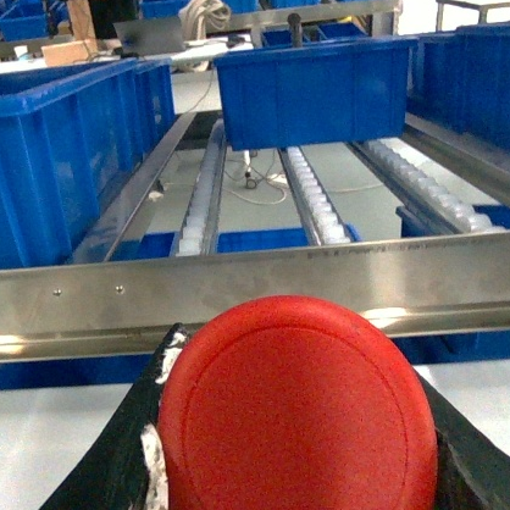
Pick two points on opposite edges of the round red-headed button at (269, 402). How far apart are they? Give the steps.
Real size ≈ 3.7 cm
Opposite edges: (161, 402), (427, 402)
Size in the image = 427 - 161 = 266 px
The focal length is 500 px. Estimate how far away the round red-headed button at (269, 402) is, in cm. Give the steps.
Distance = focal length × real size / size in the image = 500 × 3.7 / 266 = 7.0 cm
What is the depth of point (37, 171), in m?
0.430
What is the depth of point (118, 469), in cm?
6.2
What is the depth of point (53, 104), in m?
0.454
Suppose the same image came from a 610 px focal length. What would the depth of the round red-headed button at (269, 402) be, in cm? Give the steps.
Distance = focal length × real size / size in the image = 610 × 3.7 / 266 = 8.5 cm
